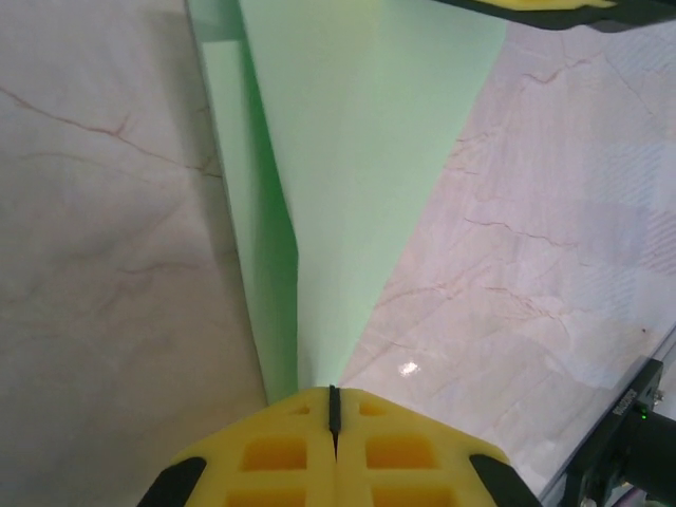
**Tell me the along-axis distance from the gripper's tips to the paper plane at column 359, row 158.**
Around 30 millimeters to go.

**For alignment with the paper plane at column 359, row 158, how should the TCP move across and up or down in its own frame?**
You'd move 6 millimeters right and 50 millimeters up.

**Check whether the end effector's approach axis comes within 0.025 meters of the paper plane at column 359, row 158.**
No

